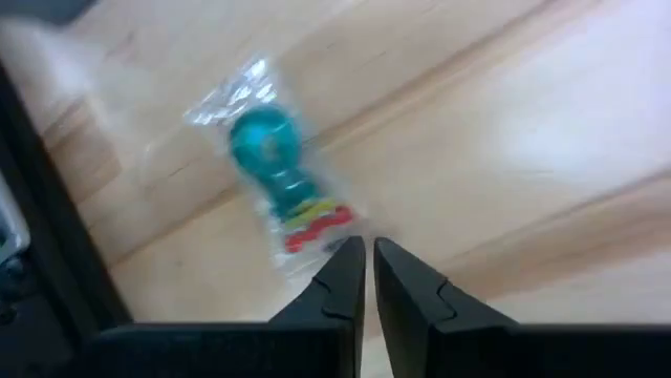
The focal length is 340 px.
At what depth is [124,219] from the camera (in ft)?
0.487

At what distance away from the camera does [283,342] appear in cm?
3.5

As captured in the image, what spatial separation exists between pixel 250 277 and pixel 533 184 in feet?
0.342

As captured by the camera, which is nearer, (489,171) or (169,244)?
(489,171)

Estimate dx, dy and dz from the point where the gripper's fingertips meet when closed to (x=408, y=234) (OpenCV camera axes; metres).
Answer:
(0.013, -0.005, 0.003)

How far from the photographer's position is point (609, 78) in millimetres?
90

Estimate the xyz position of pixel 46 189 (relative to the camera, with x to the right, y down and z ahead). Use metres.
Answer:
(-0.128, -0.001, 0.147)

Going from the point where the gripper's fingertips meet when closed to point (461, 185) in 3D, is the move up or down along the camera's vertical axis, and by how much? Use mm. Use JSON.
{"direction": "up", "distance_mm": 21}

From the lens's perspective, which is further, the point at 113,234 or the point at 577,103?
the point at 113,234

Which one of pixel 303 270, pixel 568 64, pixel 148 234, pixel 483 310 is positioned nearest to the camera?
pixel 483 310

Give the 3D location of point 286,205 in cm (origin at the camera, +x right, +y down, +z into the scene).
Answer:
(-1.8, 0.5, 11.9)

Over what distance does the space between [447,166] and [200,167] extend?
92mm

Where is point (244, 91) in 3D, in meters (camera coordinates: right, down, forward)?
(-0.034, -0.036, 0.122)

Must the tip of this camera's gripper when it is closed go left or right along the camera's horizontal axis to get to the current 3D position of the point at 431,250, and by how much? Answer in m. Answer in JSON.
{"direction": "right", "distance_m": 0.020}

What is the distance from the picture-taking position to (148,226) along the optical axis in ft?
0.476

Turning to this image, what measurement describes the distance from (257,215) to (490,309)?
8.9 centimetres

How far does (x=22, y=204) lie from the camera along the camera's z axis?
138mm

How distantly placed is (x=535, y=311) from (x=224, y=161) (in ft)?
0.385

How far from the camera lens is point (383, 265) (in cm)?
8.7

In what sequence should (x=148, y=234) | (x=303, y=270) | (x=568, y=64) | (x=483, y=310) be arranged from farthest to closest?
(x=148, y=234) → (x=303, y=270) → (x=568, y=64) → (x=483, y=310)

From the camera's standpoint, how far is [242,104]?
0.123 m

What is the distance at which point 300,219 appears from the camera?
0.120 m

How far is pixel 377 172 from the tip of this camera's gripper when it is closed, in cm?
2.6

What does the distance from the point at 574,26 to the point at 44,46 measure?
0.202 m

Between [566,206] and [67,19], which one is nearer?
[566,206]

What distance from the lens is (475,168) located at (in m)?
0.103

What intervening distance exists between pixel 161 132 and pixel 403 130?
9.6 centimetres
